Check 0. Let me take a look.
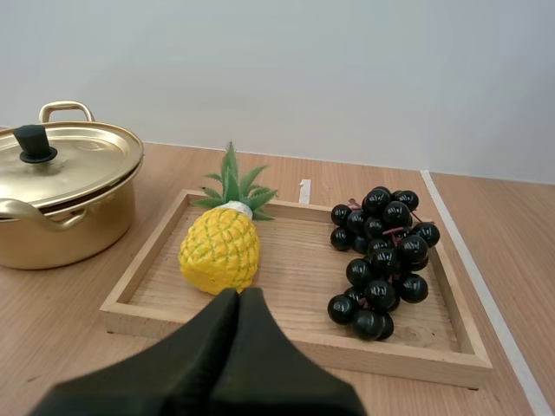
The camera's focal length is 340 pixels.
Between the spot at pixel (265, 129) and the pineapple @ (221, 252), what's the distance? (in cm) about 27.4 centimetres
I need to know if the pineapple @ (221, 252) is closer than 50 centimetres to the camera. yes
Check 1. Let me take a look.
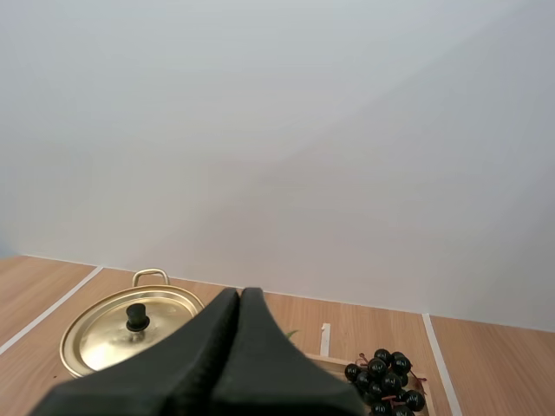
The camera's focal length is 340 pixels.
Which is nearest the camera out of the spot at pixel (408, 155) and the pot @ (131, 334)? the pot @ (131, 334)
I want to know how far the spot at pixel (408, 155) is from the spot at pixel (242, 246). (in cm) about 30.4 centimetres
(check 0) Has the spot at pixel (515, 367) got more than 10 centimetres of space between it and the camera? yes
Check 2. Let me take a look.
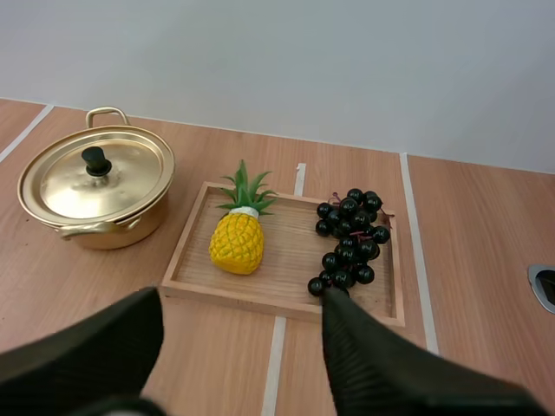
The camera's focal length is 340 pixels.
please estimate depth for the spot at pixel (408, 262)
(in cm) about 42.4 centimetres
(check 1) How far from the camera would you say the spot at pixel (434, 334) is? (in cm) about 52.2 centimetres
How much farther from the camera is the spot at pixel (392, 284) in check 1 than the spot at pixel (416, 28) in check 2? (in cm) 14.8 centimetres
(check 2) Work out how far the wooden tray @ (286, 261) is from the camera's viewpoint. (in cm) about 40.5 centimetres
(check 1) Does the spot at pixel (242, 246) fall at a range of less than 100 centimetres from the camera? yes
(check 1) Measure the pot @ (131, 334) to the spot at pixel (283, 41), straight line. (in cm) about 41.4 centimetres
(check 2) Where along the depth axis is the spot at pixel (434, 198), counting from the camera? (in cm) about 49.8 centimetres
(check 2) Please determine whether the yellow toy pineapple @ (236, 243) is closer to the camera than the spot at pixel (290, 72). yes
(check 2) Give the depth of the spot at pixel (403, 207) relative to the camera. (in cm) about 48.2 centimetres
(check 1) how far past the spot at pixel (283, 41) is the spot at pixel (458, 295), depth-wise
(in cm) about 10.7 centimetres
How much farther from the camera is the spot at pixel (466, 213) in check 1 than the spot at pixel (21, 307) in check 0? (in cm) 23.2 centimetres
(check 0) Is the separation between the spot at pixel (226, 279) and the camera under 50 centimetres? yes
